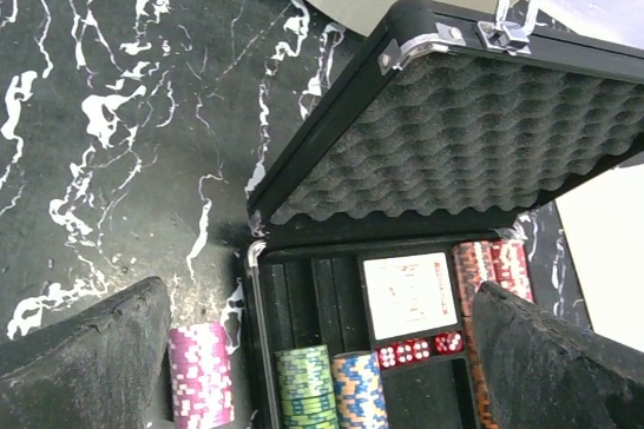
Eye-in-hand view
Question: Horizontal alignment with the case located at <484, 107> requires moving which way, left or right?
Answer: Right!

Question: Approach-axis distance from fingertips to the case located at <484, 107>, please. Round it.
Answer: About 0.17 m along the axis.

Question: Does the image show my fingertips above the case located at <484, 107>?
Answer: No.

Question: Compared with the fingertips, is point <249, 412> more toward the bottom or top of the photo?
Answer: Point <249, 412> is nearer the bottom of the photo than the fingertips.

